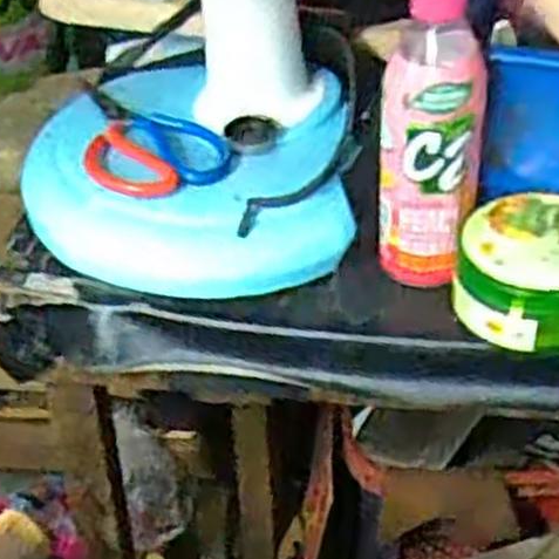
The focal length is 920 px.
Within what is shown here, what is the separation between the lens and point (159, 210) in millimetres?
636

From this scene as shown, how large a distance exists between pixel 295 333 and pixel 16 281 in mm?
206

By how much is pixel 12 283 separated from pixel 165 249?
0.388ft

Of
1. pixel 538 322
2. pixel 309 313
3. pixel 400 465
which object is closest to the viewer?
pixel 538 322

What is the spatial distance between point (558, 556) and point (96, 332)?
0.495m

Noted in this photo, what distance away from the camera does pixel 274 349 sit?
0.631 m

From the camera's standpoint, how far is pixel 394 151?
1.941ft

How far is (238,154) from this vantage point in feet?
2.278

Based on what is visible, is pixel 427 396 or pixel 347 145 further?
pixel 347 145

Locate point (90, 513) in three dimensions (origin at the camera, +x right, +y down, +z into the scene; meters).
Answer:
(-0.167, 0.207, 0.794)

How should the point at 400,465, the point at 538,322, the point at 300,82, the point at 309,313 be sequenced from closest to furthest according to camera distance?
the point at 538,322 → the point at 309,313 → the point at 300,82 → the point at 400,465

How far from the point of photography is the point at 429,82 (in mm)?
546

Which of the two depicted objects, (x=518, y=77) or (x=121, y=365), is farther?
(x=121, y=365)

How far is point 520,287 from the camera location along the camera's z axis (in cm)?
56.0

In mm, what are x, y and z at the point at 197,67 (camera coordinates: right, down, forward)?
(-68, -173, 767)

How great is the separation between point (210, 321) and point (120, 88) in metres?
0.270

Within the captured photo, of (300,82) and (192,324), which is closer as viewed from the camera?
(192,324)

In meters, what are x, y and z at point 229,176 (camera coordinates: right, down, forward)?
(-0.037, -0.074, 0.668)

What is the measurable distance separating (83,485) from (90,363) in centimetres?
17.5

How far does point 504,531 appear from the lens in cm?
96.2

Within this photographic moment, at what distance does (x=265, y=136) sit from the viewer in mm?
708

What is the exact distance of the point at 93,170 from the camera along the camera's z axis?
0.651 meters

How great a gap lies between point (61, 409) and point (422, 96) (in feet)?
1.278
